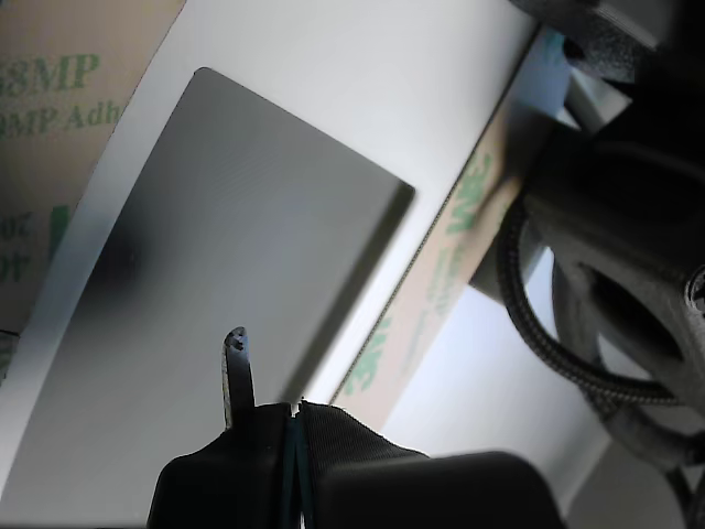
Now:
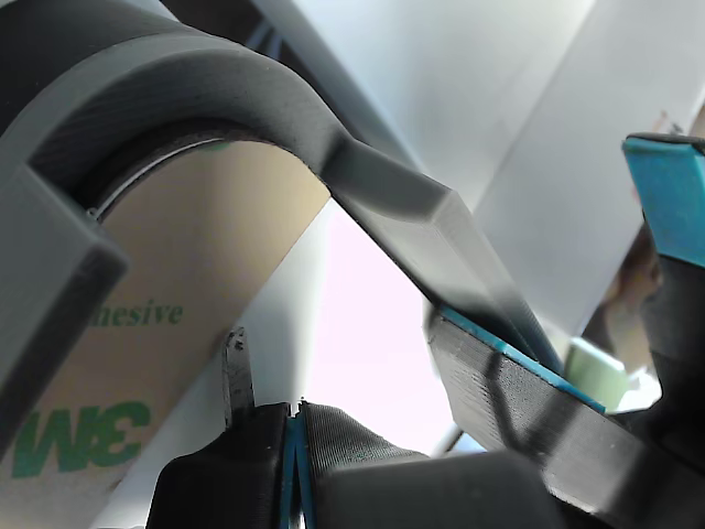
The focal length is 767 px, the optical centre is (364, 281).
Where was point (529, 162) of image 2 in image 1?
out of view
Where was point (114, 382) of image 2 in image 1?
out of view
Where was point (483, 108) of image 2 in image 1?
out of view
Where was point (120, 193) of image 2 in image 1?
out of view
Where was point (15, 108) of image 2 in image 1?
out of view
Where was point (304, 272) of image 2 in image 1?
out of view
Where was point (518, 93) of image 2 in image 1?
out of view
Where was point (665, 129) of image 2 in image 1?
out of view
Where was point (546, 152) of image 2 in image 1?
out of view
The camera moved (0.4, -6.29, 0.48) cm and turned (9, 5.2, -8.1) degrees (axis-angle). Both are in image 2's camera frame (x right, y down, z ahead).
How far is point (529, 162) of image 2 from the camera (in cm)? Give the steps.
Match in image 1: out of view, so can't triangulate
Depth by eye ≈ 34.2 cm
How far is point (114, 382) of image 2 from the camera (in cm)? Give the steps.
Match in image 1: out of view, so can't triangulate
Depth by eye ≈ 9.8 cm
